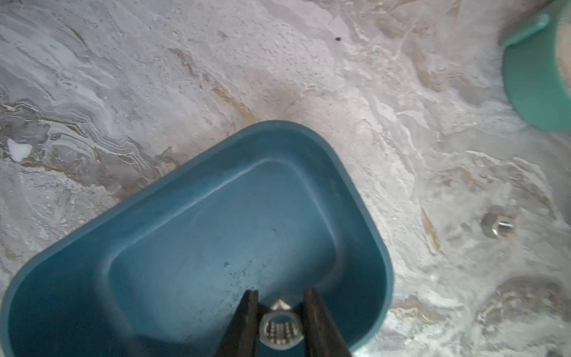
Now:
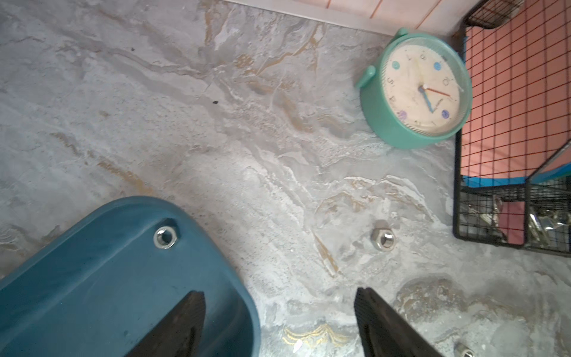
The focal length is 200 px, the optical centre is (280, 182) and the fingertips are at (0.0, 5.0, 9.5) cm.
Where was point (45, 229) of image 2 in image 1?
[158, 148]
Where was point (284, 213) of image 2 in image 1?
[393, 178]
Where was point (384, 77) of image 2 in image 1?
[558, 32]
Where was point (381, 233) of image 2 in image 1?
[498, 220]
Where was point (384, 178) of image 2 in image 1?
[510, 159]
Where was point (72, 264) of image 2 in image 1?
[190, 187]
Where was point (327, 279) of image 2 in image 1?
[427, 255]
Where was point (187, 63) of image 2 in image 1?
out of view
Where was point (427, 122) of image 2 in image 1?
out of view
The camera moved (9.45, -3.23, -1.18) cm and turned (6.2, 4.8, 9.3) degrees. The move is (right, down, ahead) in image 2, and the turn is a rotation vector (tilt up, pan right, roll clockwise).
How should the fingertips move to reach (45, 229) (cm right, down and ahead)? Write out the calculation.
Match in image 1: (158, 148)
Lens distortion: small
Without the rotation = (158, 148) rotated by (-6.2, -4.8, -9.3) degrees = (132, 191)
Disparity in x = 132 − 45 = 87 px
Pixels from centre = 132 − 280 = -148 px
Depth = (focal length × move right − pixels from centre × move ahead) ÷ disparity = (200 × 9.45 − (-148) × (-1.18)) ÷ 87 = (1890 − 174.64) ÷ 87 = 1715.36 ÷ 87 = 19.7 cm
Right of the camera ≈ -23.3 cm
Down from the camera ≈ 4.3 cm
From the fingertips = (right, down, depth) − fingertips = (-23.3, 4.3, 19.7) − (0.0, 5.0, 9.5) = (-23.3, -0.7, 10.2) cm
Would the fingertips close on that exact spot? no
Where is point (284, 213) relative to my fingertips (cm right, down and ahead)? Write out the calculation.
Match in image 1: (393, 178)
Lens distortion: small
Without the rotation = (393, 178) rotated by (-6.2, -4.8, -9.3) degrees = (371, 183)
Disparity in x = 371 − 284 = 87 px
Pixels from centre = 371 − 280 = 91 px
Depth = (focal length × move right − pixels from centre × move ahead) ÷ disparity = (200 × 9.45 − 91 × (-1.18)) ÷ 87 = (1890 − (-107.38)) ÷ 87 = 1997.38 ÷ 87 = 23.0 cm
Right of the camera ≈ 0.5 cm
Down from the camera ≈ 3.4 cm
From the fingertips = (right, down, depth) − fingertips = (0.5, 3.4, 23.0) − (0.0, 5.0, 9.5) = (0.5, -1.6, 13.5) cm
Would the fingertips close on that exact spot? no
